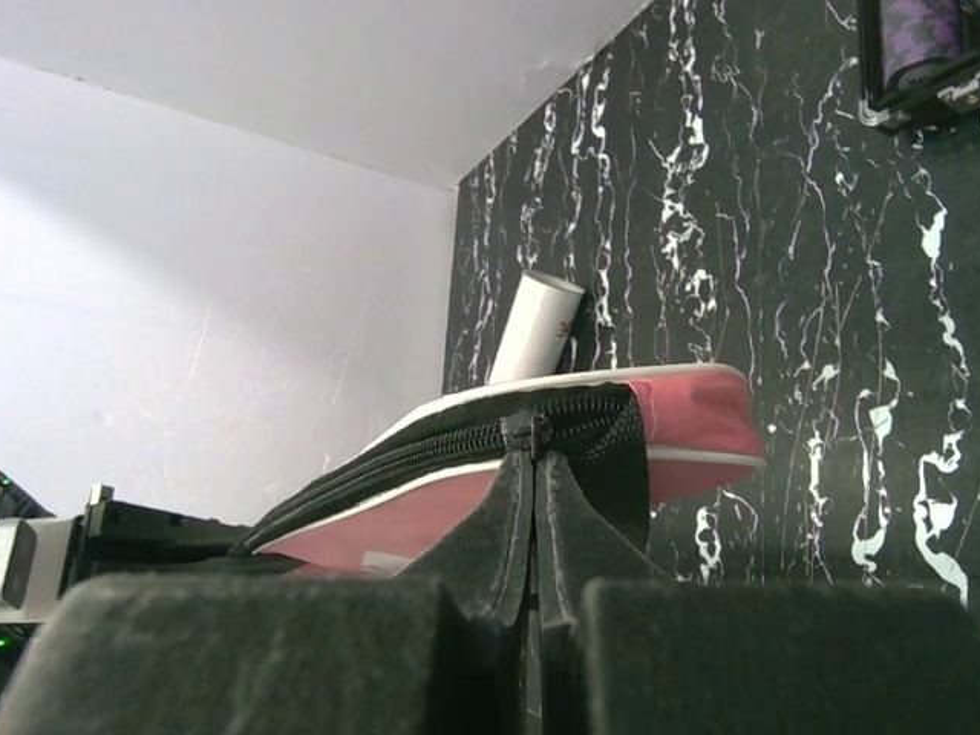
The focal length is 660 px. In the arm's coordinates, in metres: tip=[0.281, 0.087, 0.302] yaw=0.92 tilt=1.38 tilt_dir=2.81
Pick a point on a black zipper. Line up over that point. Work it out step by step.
Black zipper: at (568, 421)
Spot straight below the gripper: (659, 477)
Offset right in the picture ≈ 0.004 m
Offset up in the picture ≈ 0.010 m
Picture right, in the arm's axes = (cos(yaw), sin(yaw)) = (cos(0.92), sin(0.92)) = (0.606, 0.796)
Picture up, in the arm's axes = (-sin(yaw), cos(yaw)) = (-0.796, 0.606)
Move = offset right × picture right + offset up × picture up = 0.004 × (0.606, 0.796) + 0.010 × (-0.796, 0.606) = (-0.006, 0.009) m
Target = tip + move = (0.281, 0.087) + (-0.006, 0.009) = (0.275, 0.096) m
Distance to move = √((-0.006)² + 0.009²) = 0.011 m
Lined up to begin with (within 0.02 m)? 0.011 < 0.02, so yes
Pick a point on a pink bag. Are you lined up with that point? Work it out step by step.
Pink bag: at (694, 397)
Spot straight below the gripper: (659, 477)
Offset right in the picture ≈ 0.010 m
Offset up in the picture ≈ 0.020 m
Picture right, in the arm's axes = (cos(yaw), sin(yaw)) = (cos(0.92), sin(0.92)) = (0.606, 0.796)
Picture up, in the arm's axes = (-sin(yaw), cos(yaw)) = (-0.796, 0.606)
Move = offset right × picture right + offset up × picture up = 0.010 × (0.606, 0.796) + 0.020 × (-0.796, 0.606) = (-0.010, 0.020) m
Target = tip + move = (0.281, 0.087) + (-0.010, 0.020) = (0.271, 0.107) m
Distance to move = √((-0.010)² + 0.020²) = 0.022 m
Lined up (within 0.02 m)? 0.022 ≥ 0.02, so no
